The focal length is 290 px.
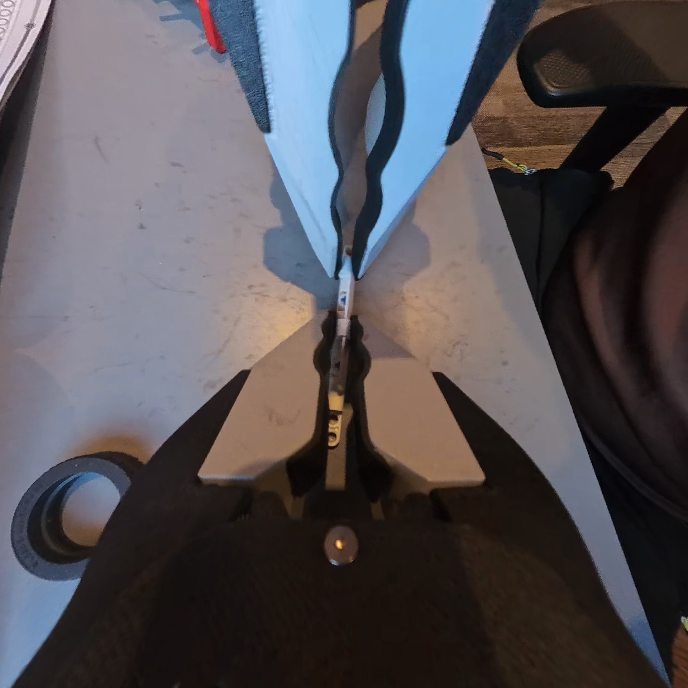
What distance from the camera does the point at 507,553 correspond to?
49mm

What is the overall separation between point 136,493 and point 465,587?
0.065m

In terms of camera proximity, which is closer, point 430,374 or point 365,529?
point 365,529

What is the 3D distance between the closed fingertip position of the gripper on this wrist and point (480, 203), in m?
0.120

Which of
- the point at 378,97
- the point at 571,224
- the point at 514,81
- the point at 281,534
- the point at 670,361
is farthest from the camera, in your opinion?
the point at 514,81

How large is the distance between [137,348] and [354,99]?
202 mm

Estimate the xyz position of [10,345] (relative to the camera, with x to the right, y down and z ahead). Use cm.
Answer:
(-15.1, 0.1, 13.1)

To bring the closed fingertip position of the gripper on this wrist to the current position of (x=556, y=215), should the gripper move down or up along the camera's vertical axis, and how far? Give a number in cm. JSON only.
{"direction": "up", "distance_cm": 11.2}

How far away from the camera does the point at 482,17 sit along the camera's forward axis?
0.079 meters

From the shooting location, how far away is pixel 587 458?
15.3 centimetres

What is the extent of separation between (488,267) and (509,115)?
1423 millimetres

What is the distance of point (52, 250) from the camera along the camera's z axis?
143 mm

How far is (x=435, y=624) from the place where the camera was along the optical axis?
1.63 inches

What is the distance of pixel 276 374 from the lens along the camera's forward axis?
0.309 ft

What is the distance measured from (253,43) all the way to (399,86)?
0.044 metres

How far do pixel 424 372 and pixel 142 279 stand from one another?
0.144 m

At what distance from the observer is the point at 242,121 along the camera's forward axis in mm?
176

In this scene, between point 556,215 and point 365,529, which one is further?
point 556,215

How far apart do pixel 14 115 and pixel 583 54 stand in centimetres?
39.1

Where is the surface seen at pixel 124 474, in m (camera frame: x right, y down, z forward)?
(-0.086, 0.051, 0.113)

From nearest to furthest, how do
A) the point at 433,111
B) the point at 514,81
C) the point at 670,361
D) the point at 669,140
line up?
the point at 433,111 < the point at 670,361 < the point at 669,140 < the point at 514,81

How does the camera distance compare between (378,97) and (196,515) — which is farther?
(378,97)

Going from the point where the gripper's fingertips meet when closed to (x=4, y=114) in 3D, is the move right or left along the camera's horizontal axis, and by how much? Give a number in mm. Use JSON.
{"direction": "left", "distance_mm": 184}

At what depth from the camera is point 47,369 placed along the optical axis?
13.1 cm

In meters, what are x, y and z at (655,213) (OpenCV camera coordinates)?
(0.218, -0.091, 0.202)

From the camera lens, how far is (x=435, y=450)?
70mm

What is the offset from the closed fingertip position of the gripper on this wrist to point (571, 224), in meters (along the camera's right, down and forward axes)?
(0.223, -0.102, 0.130)
